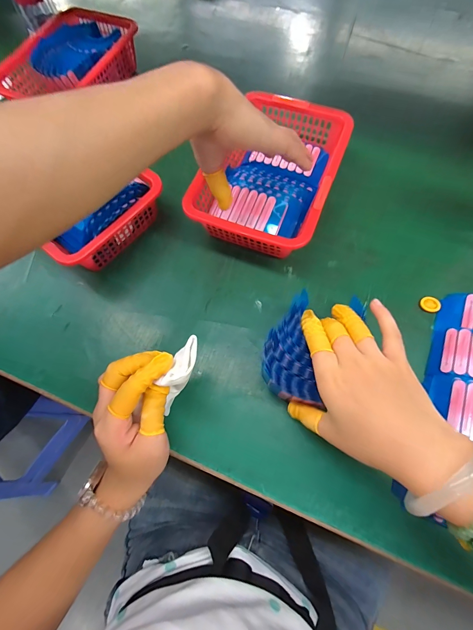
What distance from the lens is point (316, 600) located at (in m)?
0.381

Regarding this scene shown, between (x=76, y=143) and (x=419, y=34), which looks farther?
(x=419, y=34)

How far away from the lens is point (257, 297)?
1.241ft

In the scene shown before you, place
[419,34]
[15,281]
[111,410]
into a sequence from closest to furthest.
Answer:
[111,410] < [15,281] < [419,34]

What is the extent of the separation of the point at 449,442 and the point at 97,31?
76.3 centimetres

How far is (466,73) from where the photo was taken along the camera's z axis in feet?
1.638

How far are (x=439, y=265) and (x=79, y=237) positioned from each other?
1.462 ft

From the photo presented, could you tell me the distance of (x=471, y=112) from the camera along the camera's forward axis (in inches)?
20.36

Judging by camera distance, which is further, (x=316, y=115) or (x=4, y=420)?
(x=4, y=420)

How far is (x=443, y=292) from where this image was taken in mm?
373

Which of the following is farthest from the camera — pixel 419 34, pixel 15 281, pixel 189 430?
pixel 419 34

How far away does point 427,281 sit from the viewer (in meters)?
0.381

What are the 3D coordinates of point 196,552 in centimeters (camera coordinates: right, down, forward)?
(-5.0, 29.6, 37.5)

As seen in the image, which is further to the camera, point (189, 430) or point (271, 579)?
point (271, 579)

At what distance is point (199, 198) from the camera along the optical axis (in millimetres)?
380

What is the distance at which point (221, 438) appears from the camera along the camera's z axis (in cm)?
32.0

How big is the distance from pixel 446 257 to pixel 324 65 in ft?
1.400

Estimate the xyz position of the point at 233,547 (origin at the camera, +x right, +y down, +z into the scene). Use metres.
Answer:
(-0.004, 0.291, 0.377)

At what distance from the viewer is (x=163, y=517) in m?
0.456

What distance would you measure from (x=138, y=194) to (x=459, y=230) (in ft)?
1.383

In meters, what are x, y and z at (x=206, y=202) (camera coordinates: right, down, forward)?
(-0.039, -0.146, 0.390)

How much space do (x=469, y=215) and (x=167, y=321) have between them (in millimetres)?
428

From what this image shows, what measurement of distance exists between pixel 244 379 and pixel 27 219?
9.70 inches
